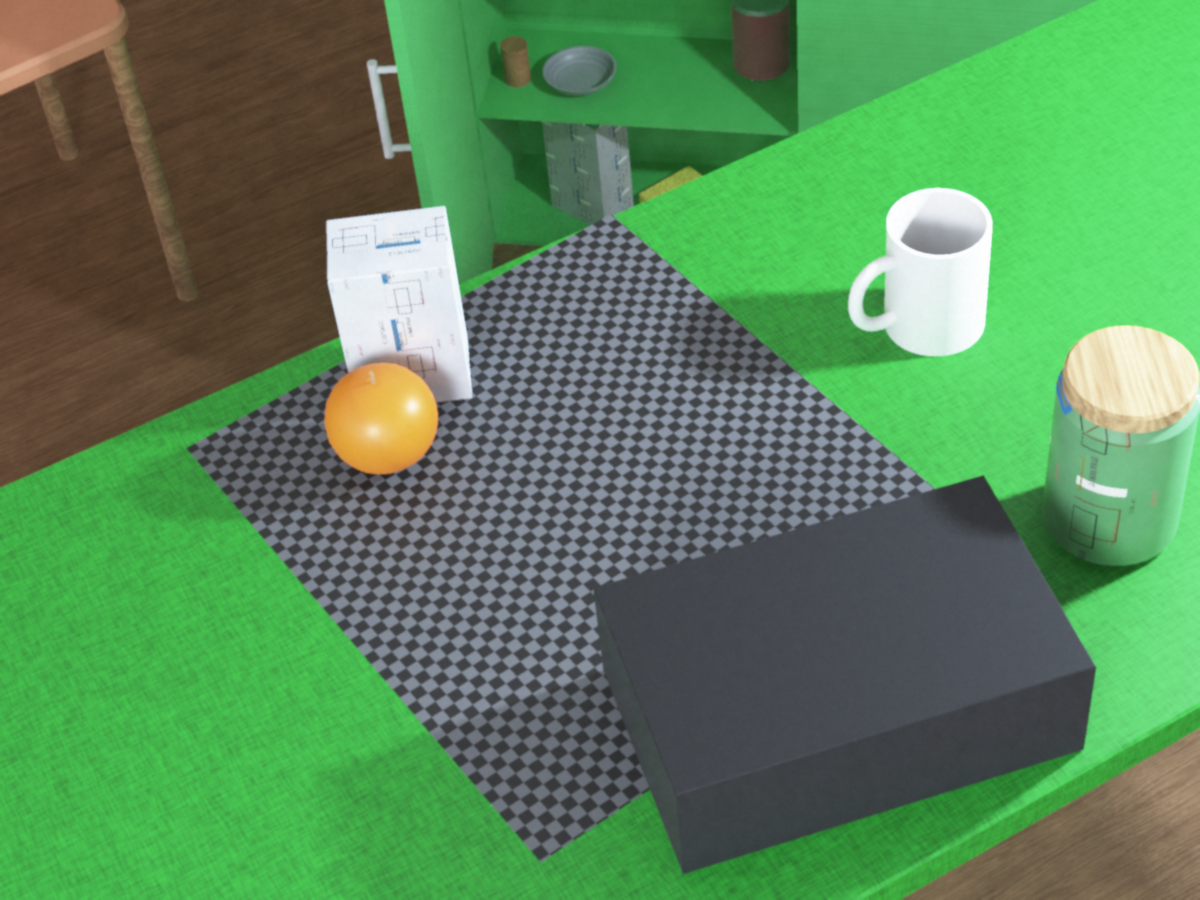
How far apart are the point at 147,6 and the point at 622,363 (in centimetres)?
209.0

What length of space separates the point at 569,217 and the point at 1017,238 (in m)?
1.43

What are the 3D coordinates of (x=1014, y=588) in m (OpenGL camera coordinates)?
(0.249, -0.083, -1.322)

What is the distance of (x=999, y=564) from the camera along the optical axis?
1.33 metres

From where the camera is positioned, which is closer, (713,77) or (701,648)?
(701,648)

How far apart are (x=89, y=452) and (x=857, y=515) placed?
22.26 inches

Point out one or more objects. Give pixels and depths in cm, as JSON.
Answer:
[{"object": "mug", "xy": [927, 285], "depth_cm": 152.7}]

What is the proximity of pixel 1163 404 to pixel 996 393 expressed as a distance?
0.22 meters

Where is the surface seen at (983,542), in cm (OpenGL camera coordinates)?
(23.5, -5.7, -134.7)

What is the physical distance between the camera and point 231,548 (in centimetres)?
150.4

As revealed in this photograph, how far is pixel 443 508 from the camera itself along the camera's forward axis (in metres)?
1.51

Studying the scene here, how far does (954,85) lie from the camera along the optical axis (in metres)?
1.78

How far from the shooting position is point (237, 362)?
9.507 ft

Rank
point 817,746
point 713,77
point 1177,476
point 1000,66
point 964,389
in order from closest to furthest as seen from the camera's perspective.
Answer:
1. point 817,746
2. point 1177,476
3. point 964,389
4. point 1000,66
5. point 713,77

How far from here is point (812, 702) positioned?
1.28 metres

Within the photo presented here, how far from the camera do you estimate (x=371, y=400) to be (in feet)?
4.89

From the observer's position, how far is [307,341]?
2.91m

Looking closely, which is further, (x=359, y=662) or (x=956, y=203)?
(x=956, y=203)
